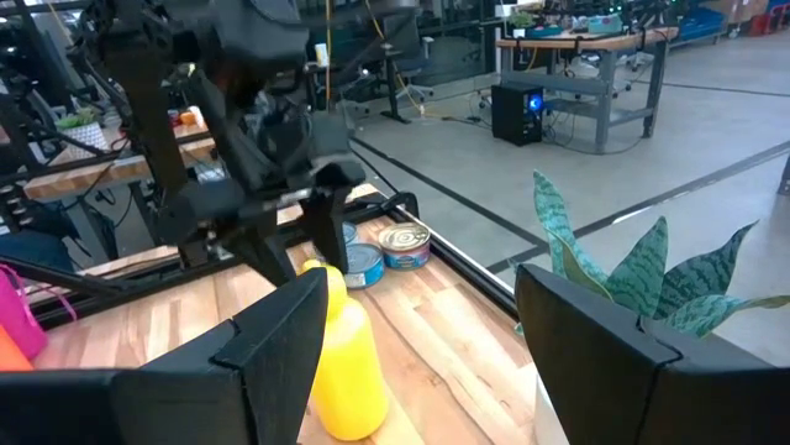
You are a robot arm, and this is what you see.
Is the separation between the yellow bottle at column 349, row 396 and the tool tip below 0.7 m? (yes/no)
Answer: Yes
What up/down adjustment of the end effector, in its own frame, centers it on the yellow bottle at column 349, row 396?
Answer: 0.223 m down
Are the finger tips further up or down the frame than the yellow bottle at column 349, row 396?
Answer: Up
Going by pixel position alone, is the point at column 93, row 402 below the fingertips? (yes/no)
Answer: Yes
